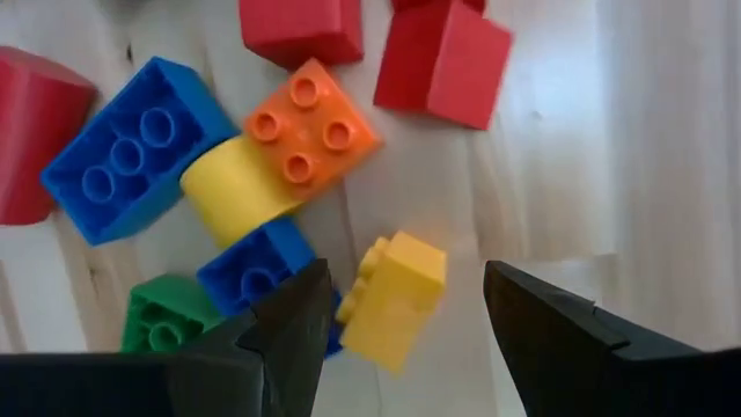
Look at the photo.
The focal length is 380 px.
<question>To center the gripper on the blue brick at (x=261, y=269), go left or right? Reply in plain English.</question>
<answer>In this image, the blue brick at (x=261, y=269) sits on the gripper's left.</answer>
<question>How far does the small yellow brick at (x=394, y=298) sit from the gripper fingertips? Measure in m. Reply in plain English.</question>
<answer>Distance from the claw tips to the small yellow brick at (x=394, y=298) is estimated at 0.008 m.</answer>
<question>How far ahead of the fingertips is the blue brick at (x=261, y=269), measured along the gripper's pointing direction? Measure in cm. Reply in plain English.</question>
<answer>Along the tool axis, the blue brick at (x=261, y=269) sits beyond the tool tip by 1.1 cm.</answer>
